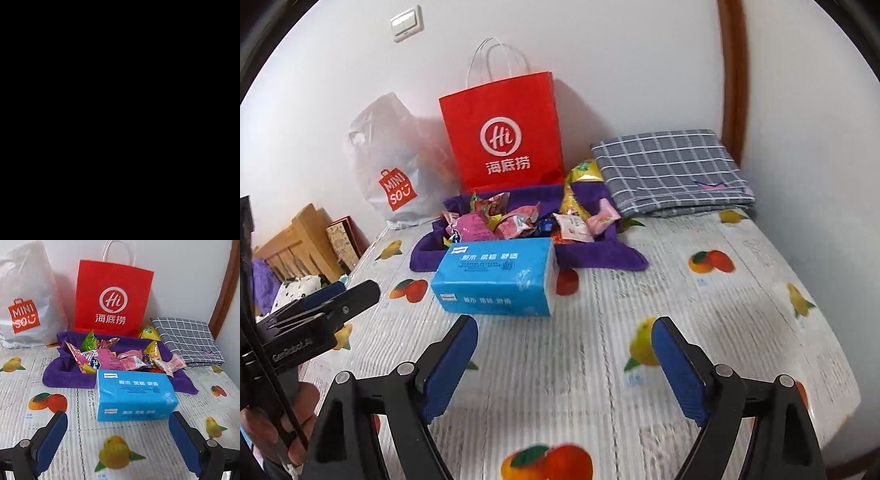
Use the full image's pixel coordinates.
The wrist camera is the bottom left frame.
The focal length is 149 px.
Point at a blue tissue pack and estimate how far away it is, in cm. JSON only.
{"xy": [135, 396], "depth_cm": 25.5}
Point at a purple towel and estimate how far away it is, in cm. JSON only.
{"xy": [62, 374], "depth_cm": 29.9}
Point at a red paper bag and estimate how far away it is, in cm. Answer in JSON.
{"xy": [113, 299], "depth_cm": 40.8}
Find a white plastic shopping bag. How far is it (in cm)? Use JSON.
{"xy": [24, 302], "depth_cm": 30.9}
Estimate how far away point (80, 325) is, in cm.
44.8
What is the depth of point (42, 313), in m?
0.350
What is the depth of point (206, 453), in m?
0.064
